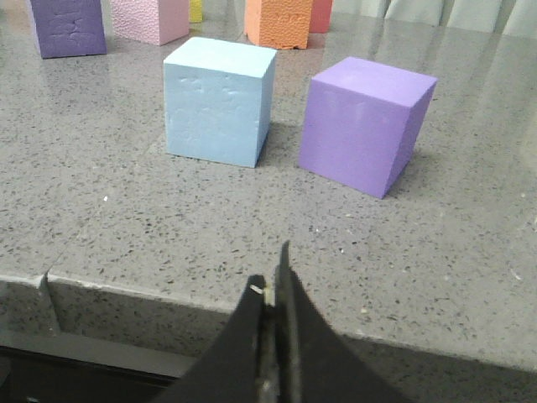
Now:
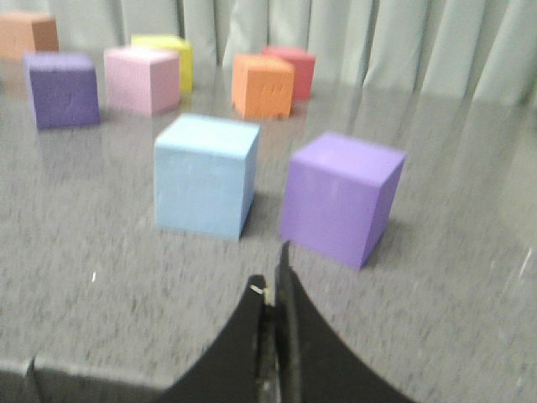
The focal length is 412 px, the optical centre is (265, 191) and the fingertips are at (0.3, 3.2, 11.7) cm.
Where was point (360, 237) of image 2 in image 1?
[385, 164]
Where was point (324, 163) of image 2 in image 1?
[347, 86]
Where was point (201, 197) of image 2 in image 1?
[215, 122]
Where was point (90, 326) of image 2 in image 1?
[103, 244]
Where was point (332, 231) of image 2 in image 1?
[355, 158]
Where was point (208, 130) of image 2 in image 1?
[221, 52]
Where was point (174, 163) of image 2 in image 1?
[185, 83]
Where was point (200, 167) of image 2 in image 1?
[213, 89]
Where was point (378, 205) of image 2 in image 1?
[406, 130]
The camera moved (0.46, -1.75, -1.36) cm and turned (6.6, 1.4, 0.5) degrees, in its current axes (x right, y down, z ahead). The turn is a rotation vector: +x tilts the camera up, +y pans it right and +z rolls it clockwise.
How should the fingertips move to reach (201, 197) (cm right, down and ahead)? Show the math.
Same point in image 1: (215, 122)
Lens distortion: small
With the camera's turn undone = (215, 122) rotated by (-6.6, -1.4, -0.5) degrees = (205, 170)
Parallax in y = 170 − 197 = -27 px
Pixels from centre = 170 − 191 = -21 px
Depth = (focal length × move down − pixels from centre × move ahead) / parallax = (412 × (-1.75) − (-21) × (-1.36)) / (-27) = (-721 − 28.56) / (-27) = -749.56 / (-27) = 27.8 cm
Right of the camera = (x − centre x) × depth / focal length = (201 − 265) × 27.8 / 412 = -4.3 cm
Down from the camera = (y − centre y) × depth / focal length = (197 − 191) × 27.8 / 412 = 0.4 cm
Offset = (right, down, depth) − fingertips = (-4.3, 0.4, 27.8) − (0.3, 3.2, 11.7) = (-4.6, -2.8, 16.1) cm
Would closing now pinch that exact spot? no
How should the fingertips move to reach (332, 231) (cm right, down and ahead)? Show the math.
Same point in image 1: (355, 158)
Lens distortion: small
With the camera's turn undone = (355, 158) rotated by (-6.6, -1.4, -0.5) degrees = (344, 205)
Parallax in y = 205 − 231 = -26 px
Pixels from centre = 205 − 191 = 14 px
Depth = (focal length × move down − pixels from centre × move ahead) / parallax = (412 × (-1.75) − 14 × (-1.36)) / (-26) = (-721 − (-19.04)) / (-26) = -701.96 / (-26) = 27.0 cm
Right of the camera = (x − centre x) × depth / focal length = (332 − 265) × 27.0 / 412 = 4.4 cm
Down from the camera = (y − centre y) × depth / focal length = (231 − 191) × 27.0 / 412 = 2.6 cm
Offset = (right, down, depth) − fingertips = (4.4, 2.6, 27.0) − (0.3, 3.2, 11.7) = (4.1, -0.6, 15.3) cm
Would closing now pinch that exact spot? no
